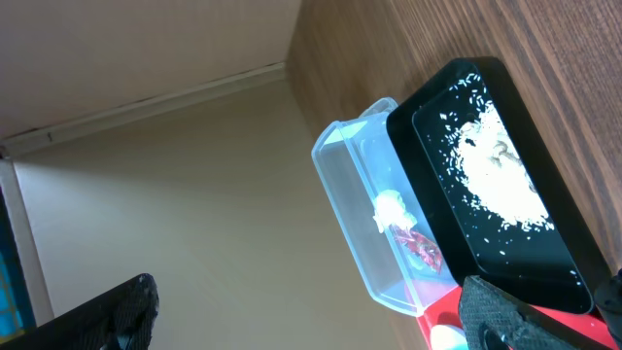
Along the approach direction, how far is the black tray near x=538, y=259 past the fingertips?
20.9 centimetres.
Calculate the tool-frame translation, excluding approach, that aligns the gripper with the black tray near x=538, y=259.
Right 25.7 centimetres, down 16.1 centimetres.
